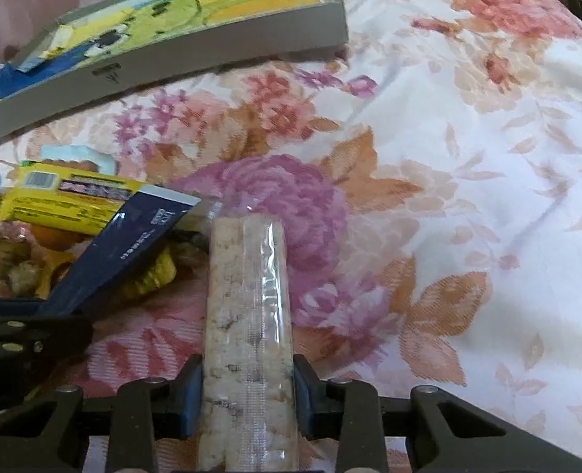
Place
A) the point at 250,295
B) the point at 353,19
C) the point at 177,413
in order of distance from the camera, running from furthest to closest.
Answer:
1. the point at 353,19
2. the point at 250,295
3. the point at 177,413

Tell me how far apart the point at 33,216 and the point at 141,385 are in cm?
19.2

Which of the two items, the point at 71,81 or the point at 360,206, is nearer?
the point at 360,206

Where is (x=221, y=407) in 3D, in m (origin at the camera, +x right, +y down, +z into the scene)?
(-0.021, 0.053, 0.112)

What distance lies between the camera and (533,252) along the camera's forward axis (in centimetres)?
17.2

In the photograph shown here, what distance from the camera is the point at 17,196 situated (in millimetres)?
218

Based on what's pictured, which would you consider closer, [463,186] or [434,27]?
[463,186]

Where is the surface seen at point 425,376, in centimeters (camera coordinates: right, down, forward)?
(6.1, 6.0, 15.9)

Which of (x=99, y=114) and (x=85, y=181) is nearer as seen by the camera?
(x=85, y=181)

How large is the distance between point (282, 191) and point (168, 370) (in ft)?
0.454

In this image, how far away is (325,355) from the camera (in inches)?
6.52

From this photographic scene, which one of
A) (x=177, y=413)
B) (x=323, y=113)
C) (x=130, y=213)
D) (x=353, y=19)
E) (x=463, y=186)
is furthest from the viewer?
(x=353, y=19)

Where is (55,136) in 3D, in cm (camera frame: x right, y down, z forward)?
(-20.6, -9.3, 29.7)

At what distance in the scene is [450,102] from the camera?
264 mm

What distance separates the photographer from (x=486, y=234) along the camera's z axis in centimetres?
19.0

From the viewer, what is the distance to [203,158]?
0.285 metres

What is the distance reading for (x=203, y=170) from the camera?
0.278 metres

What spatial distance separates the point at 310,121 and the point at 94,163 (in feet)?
0.551

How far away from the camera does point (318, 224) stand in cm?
23.0

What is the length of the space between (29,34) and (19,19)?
3.9 centimetres

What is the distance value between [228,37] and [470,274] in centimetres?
22.4

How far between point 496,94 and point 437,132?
0.235 feet

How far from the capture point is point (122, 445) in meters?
0.059
